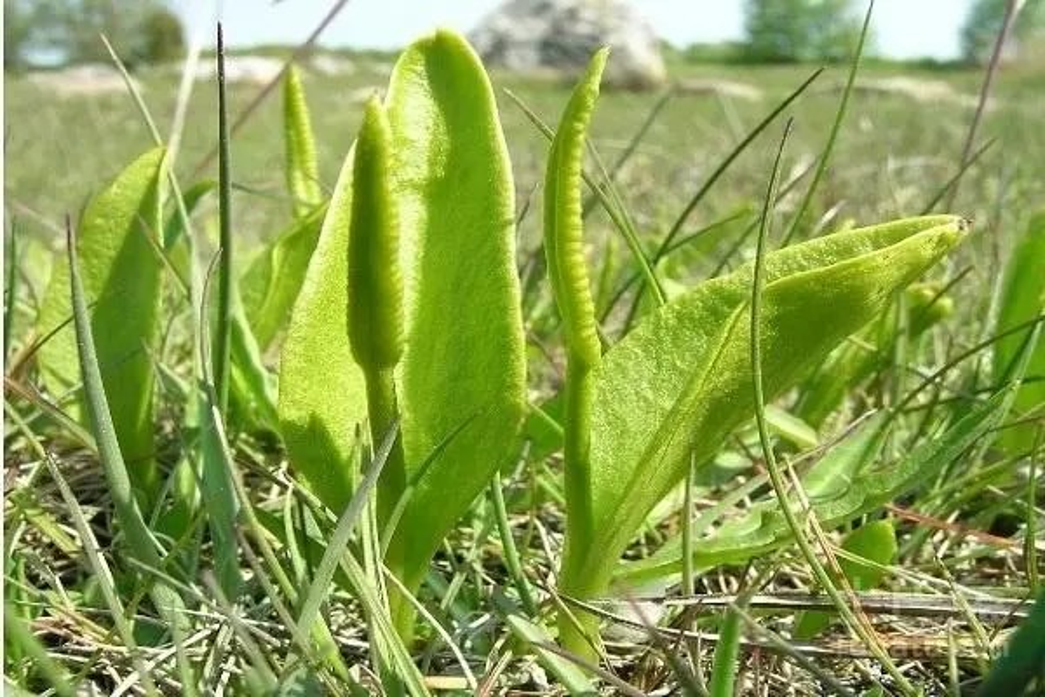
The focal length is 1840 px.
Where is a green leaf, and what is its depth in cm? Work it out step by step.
Position in the image: (455, 293)
Opposite edges: (424, 575), (450, 32)
Size in pixels = √((450 - 424)² + (575 - 32)²) = 544 px
Real size ≈ 7.5 cm
Depth = focal length · real size / size in pixels = 1840 · 7.5 / 544 = 25.4 cm
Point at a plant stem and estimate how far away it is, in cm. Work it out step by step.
Position in the image: (225, 239)
Opposite edges: (218, 23), (222, 410)
Size in pixels = √((222 - 218)² + (410 - 23)²) = 387 px
Real size ≈ 5.8 cm
Depth = focal length · real size / size in pixels = 1840 · 5.8 / 387 = 27.6 cm
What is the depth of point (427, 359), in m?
0.256
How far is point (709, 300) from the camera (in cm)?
25.1
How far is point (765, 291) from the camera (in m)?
0.238
